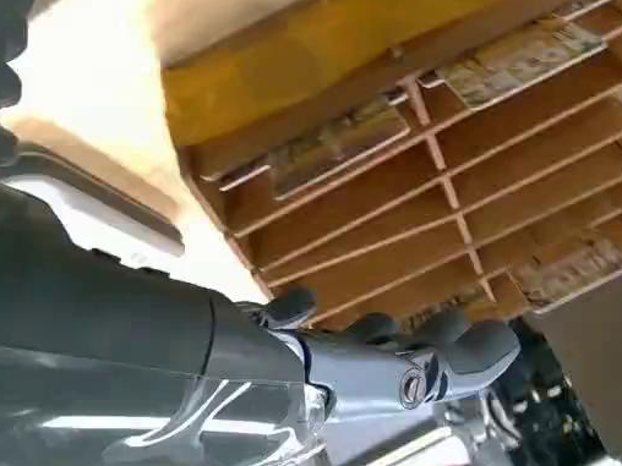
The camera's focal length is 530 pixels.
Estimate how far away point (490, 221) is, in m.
0.278
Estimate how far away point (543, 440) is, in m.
1.979
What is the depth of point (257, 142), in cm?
23.1
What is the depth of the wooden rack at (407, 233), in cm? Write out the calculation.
Physical size ≈ 20.1 cm
Opposite edges: (258, 279), (614, 97)
Apparent size = √((614 − 258)² + (279 − 97)²) = 400 px
Depth = focal length × physical size / apparent size = 530 × 20.1 / 400 = 26.6 cm
